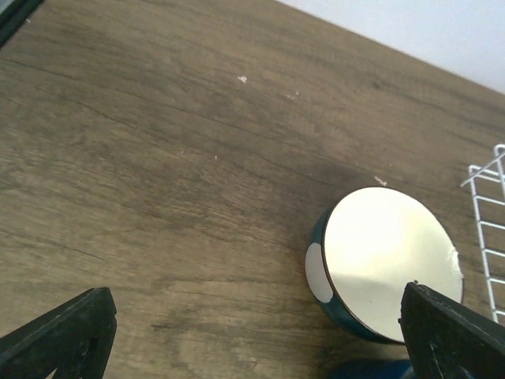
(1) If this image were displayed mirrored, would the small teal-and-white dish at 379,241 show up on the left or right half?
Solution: Left
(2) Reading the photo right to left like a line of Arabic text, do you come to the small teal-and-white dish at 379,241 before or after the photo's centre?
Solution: Before
